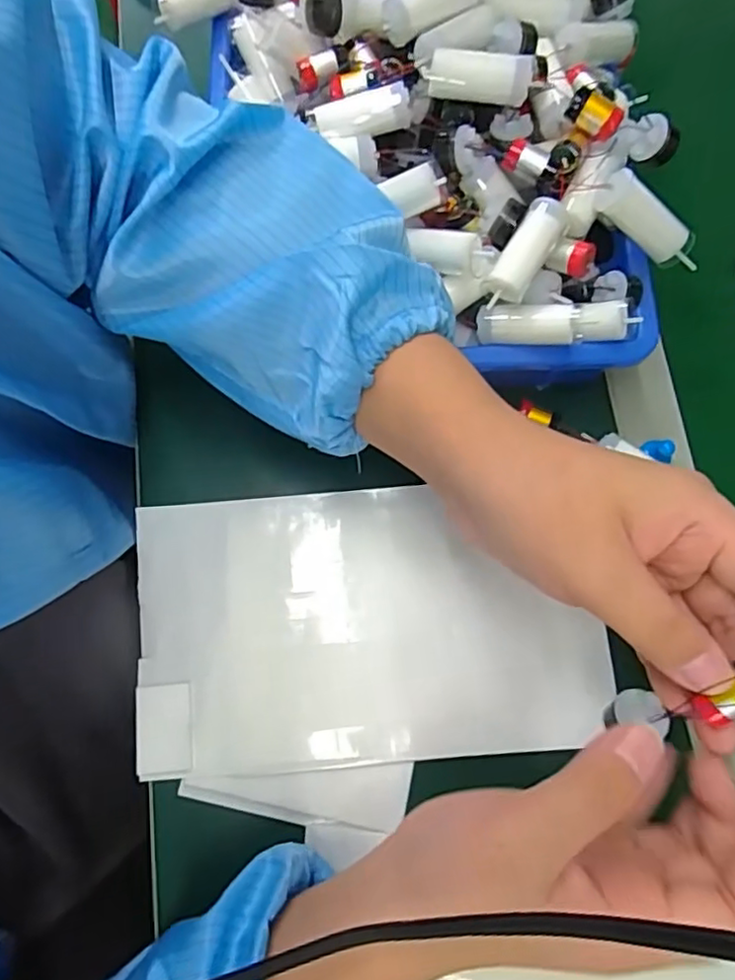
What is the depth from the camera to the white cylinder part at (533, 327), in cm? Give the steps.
Edges: (476, 324), (574, 324)
Physical size across the view: about 5.1 cm
Size in the image = 574 - 476 = 98 px
Focal length: about 620 px
Depth = focal length * physical size / size in the image = 620 * 5.1 / 98 = 32.3 cm
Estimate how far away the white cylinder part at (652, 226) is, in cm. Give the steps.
Edges: (606, 183), (694, 271)
Physical size across the view: about 6.2 cm
Size in the image = sqrt((694 - 606)^2 + (271 - 183)^2) = 124 px
Depth = focal length * physical size / size in the image = 620 * 6.2 / 124 = 31.0 cm
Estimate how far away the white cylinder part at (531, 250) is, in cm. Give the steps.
Edges: (555, 200), (492, 303)
Physical size across the view: about 6.1 cm
Size in the image = sqrt((555 - 492)^2 + (303 - 200)^2) = 121 px
Depth = focal length * physical size / size in the image = 620 * 6.1 / 121 = 31.3 cm
